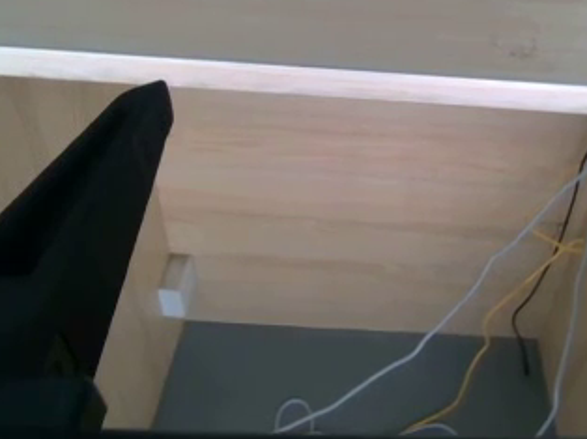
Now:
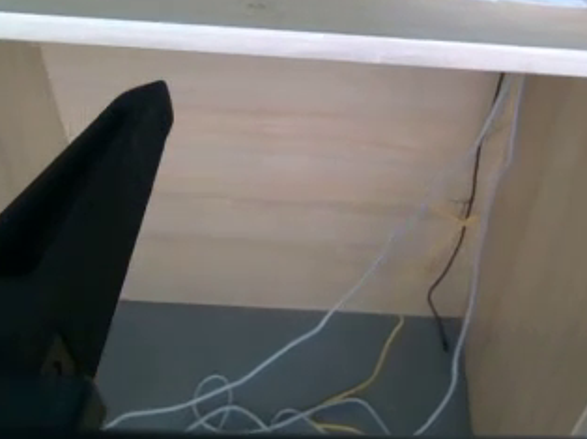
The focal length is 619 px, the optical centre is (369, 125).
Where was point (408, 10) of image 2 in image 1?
out of view
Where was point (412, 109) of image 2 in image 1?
[517, 131]
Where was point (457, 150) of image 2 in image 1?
[559, 172]
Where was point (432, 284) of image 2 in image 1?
[518, 306]
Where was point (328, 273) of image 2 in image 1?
[410, 295]
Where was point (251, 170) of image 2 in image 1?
[343, 193]
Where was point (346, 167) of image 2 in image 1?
[442, 189]
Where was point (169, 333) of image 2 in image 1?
[246, 356]
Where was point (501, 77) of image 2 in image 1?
out of view
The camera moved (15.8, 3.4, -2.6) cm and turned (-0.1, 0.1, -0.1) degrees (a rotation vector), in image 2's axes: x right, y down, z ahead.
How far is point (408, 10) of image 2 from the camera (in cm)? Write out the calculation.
Same point in image 1: out of view, so can't triangulate
Estimated depth ≈ 39.7 cm
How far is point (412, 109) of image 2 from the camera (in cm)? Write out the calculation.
Same point in image 1: (517, 131)
Lens distortion: small
Without the rotation = (517, 131) rotated by (0.1, -0.1, 0.1) degrees = (516, 130)
Disparity in x = 516 - 412 = 104 px
Pixels from centre = 516 - 369 = 147 px
Depth = (focal length × move right - pixels from centre × move ahead) / disparity = (619 × 15.8 - 147 × (-2.6)) / 104 = (9780.2 - (-382.2)) / 104 = 10162.4 / 104 = 97.7 cm
